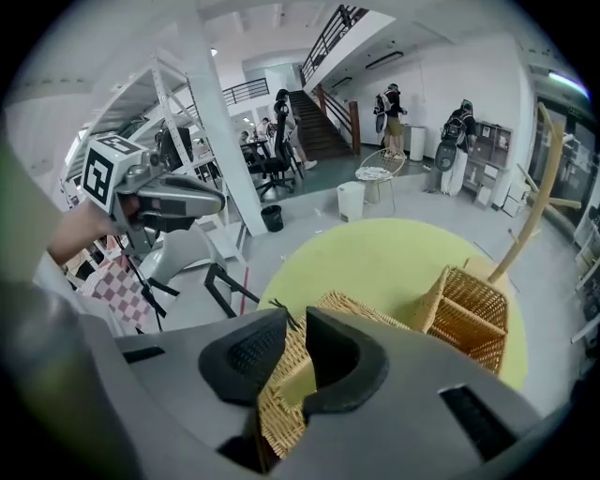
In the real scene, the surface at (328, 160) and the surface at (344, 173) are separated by 1.11 m, point to point.
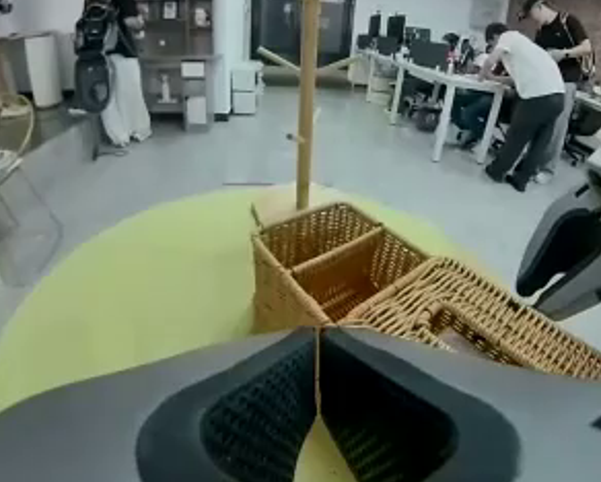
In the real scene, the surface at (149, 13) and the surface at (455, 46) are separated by 3.69 m, point to point.
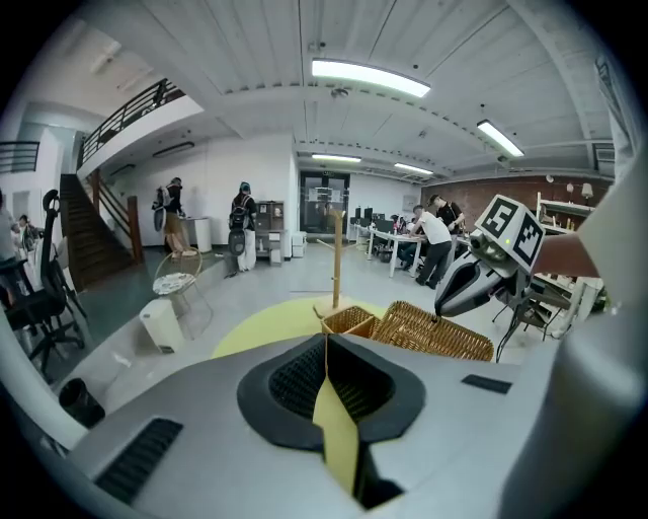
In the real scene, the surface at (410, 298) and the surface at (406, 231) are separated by 2.24 m, point to point.
